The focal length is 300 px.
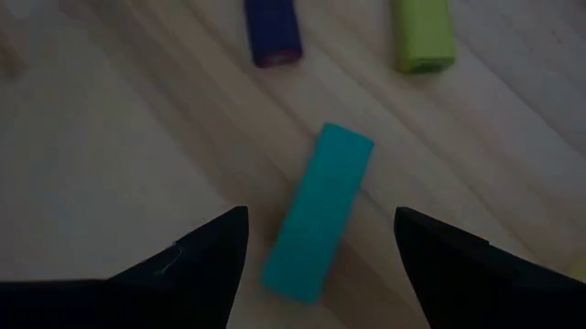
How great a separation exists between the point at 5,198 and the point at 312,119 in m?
0.148

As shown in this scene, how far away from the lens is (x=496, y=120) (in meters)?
0.149

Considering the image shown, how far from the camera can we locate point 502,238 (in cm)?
13.9

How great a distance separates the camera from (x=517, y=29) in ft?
0.517

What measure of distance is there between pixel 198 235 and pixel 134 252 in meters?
0.077

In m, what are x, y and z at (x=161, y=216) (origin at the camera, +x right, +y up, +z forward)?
(-0.062, -0.023, 0.137)

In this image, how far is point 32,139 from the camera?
14.2 cm

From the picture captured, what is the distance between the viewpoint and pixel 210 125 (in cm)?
14.5

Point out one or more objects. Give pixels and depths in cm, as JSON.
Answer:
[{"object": "cyan block", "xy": [320, 210], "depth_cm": 12.5}, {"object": "tabletop", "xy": [109, 164], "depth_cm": 14.0}]

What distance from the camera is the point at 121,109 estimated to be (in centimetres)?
14.5

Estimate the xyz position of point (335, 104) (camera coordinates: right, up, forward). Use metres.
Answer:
(0.020, 0.030, 0.148)

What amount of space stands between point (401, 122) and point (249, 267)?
0.330ft

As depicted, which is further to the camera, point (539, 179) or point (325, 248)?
point (539, 179)

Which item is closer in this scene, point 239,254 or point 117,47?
point 239,254

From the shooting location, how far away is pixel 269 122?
0.478 feet

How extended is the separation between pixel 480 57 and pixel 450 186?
2.82 inches

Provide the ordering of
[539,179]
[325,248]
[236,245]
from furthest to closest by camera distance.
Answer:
[539,179] > [325,248] > [236,245]

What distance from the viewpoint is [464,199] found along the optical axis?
142 millimetres
